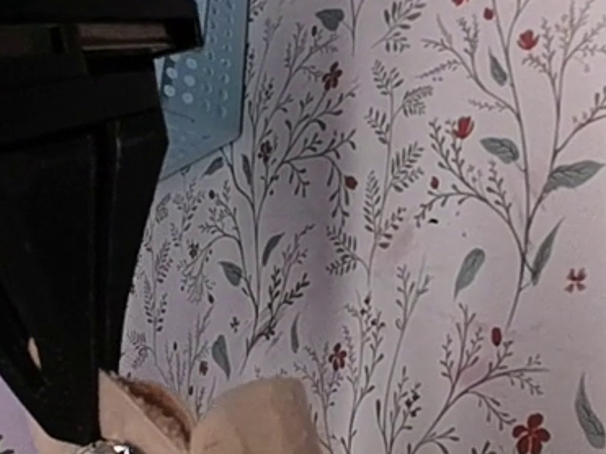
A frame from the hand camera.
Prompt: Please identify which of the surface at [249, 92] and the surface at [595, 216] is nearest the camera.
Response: the surface at [595, 216]

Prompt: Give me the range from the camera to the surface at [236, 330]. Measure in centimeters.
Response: 38.3 centimeters

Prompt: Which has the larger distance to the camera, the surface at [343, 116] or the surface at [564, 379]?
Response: the surface at [343, 116]

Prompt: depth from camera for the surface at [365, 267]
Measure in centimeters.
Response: 30.8 centimeters

